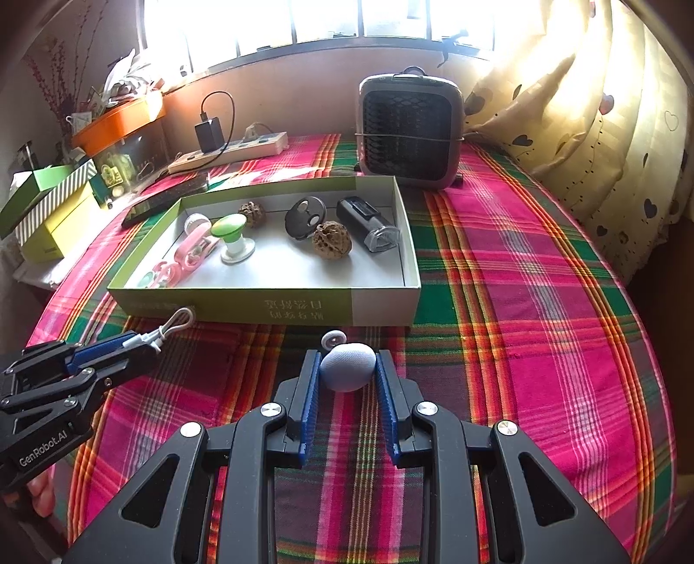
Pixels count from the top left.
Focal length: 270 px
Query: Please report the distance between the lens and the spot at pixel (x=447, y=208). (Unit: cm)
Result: 25.8 centimeters
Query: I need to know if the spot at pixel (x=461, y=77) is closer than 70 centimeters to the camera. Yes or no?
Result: Yes
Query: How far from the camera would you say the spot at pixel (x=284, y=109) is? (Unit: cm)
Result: 48.0 centimeters
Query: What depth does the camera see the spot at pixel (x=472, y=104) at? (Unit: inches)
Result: 14.6 inches
